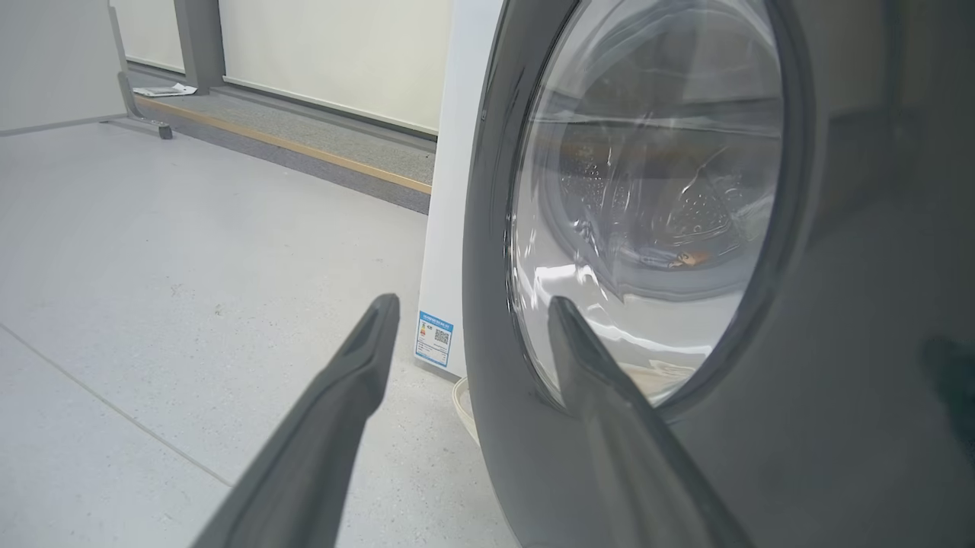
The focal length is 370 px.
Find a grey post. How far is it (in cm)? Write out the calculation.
Location: (204, 55)
Opposite edges: (181, 48), (222, 42)
Span in pixels = √((222 - 181)² + (48 - 42)²) = 41 px
Physical span ≈ 16.1 cm
Distance = focal length · physical span / span in pixels = 370 · 16.1 / 41 = 145.3 cm
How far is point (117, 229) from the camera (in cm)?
97.8
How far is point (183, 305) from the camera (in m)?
0.795
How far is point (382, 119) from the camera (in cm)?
153.7
